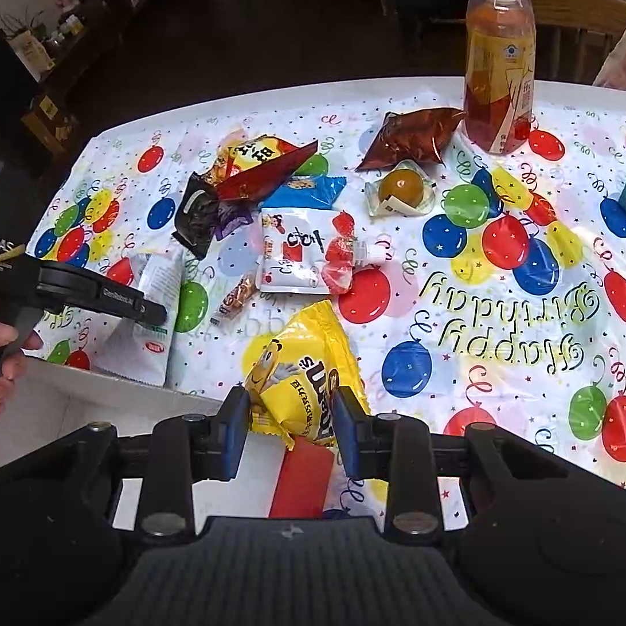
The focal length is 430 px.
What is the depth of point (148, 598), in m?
0.040
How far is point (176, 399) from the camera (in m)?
0.249
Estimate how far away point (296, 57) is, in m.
1.829
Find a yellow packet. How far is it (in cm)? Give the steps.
Pixel: (309, 359)
Endpoints: (278, 333), (324, 445)
Size in pixels = √((324 - 278)² + (445 - 333)²) = 121 px
True size ≈ 4.2 cm
Distance = focal length × true size / size in pixels = 430 × 4.2 / 121 = 14.9 cm
